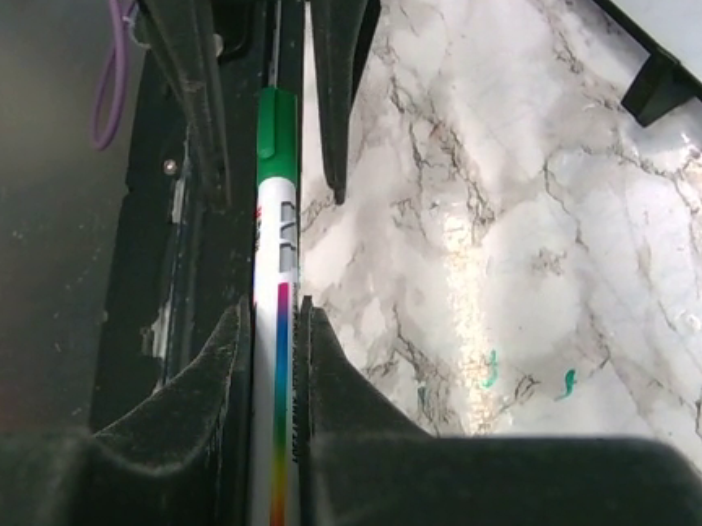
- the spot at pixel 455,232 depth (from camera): 34.4 cm
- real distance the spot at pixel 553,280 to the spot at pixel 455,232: 5.7 cm
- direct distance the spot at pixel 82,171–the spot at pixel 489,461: 54.5 cm
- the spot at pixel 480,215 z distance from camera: 34.1 cm
